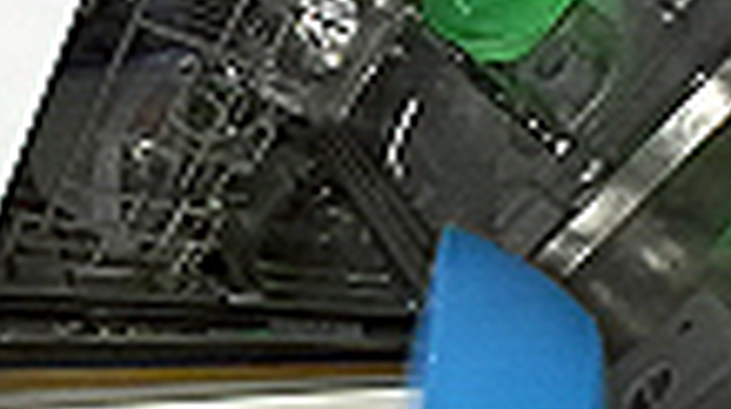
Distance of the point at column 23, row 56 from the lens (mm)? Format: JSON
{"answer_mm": 271}
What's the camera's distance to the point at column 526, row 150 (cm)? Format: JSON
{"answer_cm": 81.1}
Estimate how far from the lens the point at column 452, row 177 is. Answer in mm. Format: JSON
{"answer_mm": 904}
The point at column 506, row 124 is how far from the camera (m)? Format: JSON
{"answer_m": 0.833}
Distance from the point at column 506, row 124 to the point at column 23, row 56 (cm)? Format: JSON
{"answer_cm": 65.9}
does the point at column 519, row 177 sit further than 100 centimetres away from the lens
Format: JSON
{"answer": false}
